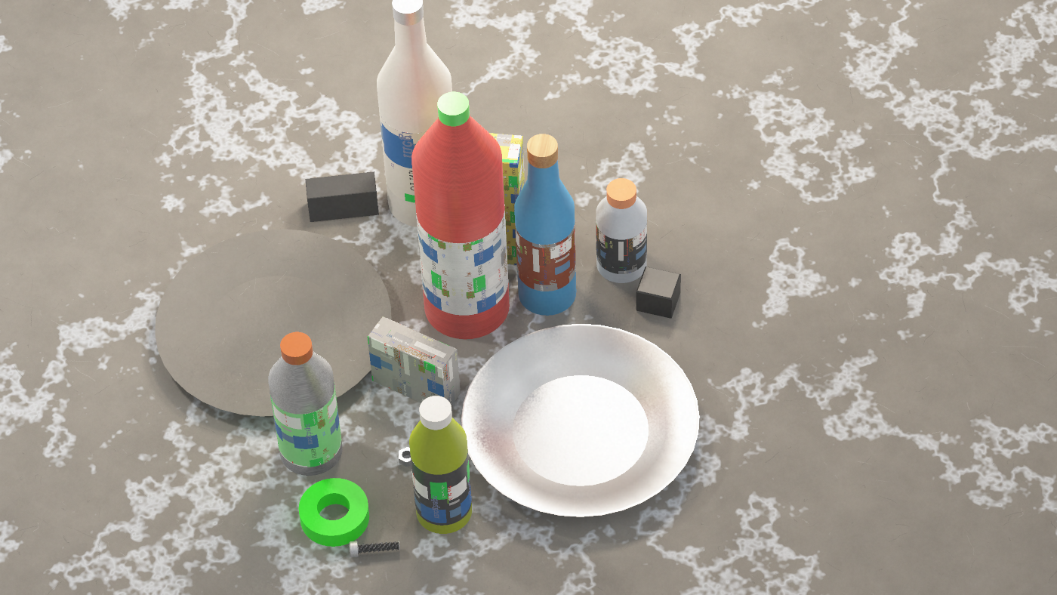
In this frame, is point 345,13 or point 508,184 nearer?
point 508,184

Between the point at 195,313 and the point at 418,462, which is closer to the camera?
the point at 418,462

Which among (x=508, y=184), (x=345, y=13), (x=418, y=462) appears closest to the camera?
(x=418, y=462)

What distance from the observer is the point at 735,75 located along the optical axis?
3270 millimetres

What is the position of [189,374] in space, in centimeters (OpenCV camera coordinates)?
(-34.3, 7.7, 301.8)

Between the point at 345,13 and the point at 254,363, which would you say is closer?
the point at 254,363

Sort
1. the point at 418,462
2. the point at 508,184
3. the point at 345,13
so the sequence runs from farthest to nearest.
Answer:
1. the point at 345,13
2. the point at 508,184
3. the point at 418,462

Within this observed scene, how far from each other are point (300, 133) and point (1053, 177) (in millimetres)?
809

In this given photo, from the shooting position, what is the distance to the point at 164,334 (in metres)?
3.048

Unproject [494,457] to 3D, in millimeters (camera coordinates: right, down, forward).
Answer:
(-34, 157, 2945)

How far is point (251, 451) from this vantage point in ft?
9.756

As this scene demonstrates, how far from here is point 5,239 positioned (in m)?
3.152

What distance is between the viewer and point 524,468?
294.5 centimetres

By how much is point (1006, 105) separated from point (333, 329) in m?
0.776

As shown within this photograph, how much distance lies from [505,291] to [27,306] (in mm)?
499

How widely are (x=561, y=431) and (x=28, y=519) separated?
20.95 inches

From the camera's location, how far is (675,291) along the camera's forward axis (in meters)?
3.047

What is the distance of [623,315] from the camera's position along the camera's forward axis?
306.8cm

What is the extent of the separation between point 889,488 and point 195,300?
737mm

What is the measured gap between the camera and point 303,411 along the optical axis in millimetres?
2870

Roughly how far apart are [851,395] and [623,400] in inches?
9.02

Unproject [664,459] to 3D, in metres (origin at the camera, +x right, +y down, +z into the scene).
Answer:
(0.133, 0.159, 2.938)

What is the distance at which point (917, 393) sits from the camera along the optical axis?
9.831 ft
